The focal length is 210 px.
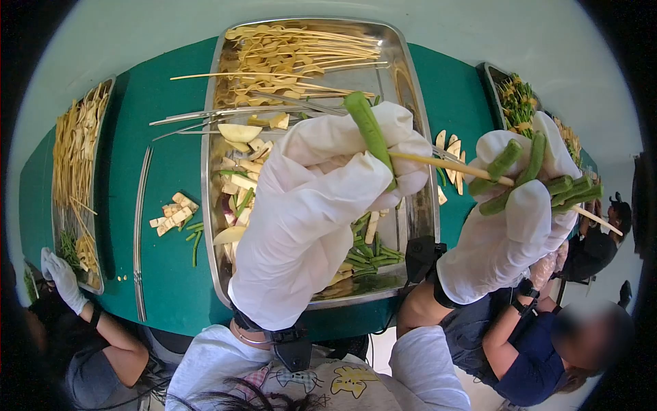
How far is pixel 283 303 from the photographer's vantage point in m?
0.126

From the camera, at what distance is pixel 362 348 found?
1.471ft

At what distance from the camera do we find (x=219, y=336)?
0.219 meters

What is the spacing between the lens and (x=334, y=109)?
0.950ft

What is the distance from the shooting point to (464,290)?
142mm

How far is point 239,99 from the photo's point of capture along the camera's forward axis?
28.6 centimetres

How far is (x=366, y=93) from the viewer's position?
12.81 inches
